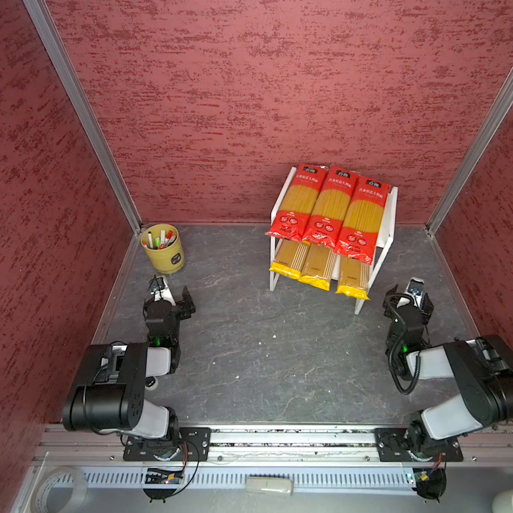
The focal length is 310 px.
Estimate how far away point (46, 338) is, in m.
0.773
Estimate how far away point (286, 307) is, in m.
1.002
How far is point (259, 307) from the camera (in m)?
1.001
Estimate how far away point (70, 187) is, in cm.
86.1
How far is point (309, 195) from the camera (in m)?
0.805
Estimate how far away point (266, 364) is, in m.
0.884
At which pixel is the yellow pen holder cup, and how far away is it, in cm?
(163, 247), 95.3 cm
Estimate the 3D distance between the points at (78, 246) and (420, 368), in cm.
94.1
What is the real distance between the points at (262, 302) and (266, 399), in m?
0.299
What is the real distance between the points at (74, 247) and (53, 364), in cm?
31.7
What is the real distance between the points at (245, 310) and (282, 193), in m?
0.403
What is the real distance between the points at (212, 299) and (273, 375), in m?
0.318
